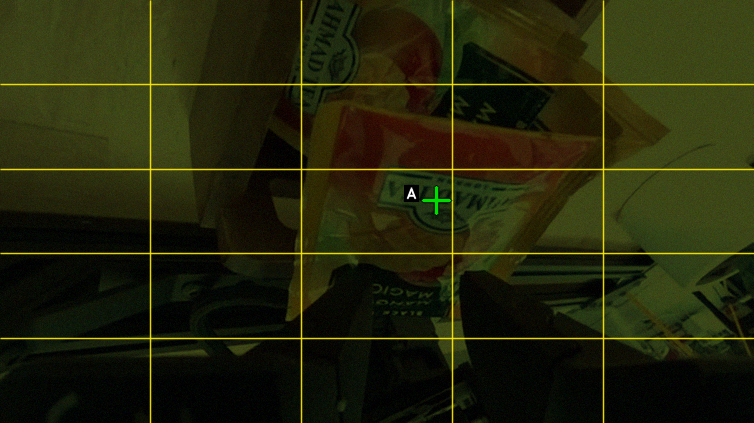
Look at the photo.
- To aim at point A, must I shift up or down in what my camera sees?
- For the jaws to point directly at point A, the camera frame direction is up.
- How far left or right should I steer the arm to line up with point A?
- For the fingers to line up with point A, the hand should shift 3 mm to the right.
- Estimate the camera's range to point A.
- The camera sees point A at a depth of 94 mm.
